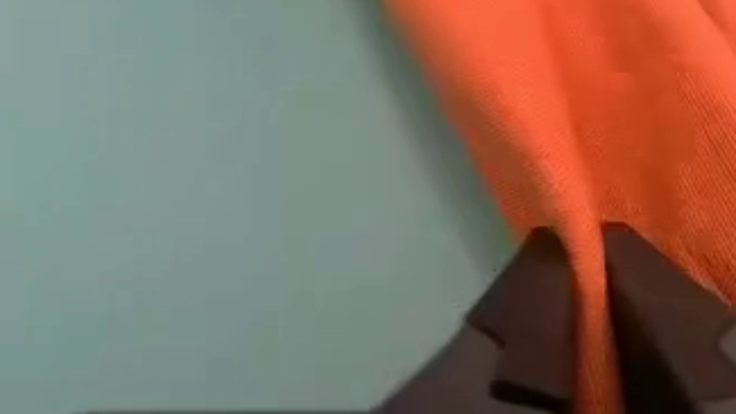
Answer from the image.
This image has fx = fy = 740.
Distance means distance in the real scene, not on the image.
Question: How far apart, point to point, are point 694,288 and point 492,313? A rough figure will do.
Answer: 0.02 m

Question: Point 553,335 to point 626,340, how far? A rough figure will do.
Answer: 0.01 m

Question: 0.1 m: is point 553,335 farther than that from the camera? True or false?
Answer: false

